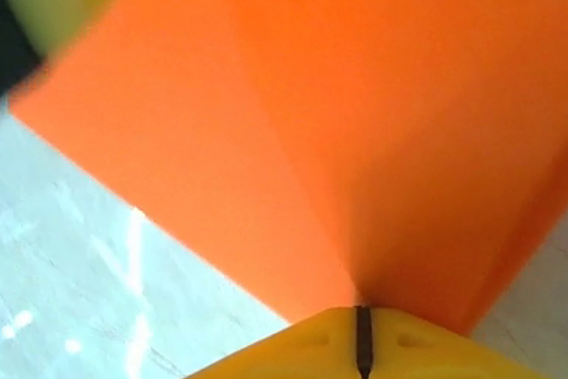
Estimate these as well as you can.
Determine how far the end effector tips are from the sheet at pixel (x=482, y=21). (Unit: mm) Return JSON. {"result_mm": 56}
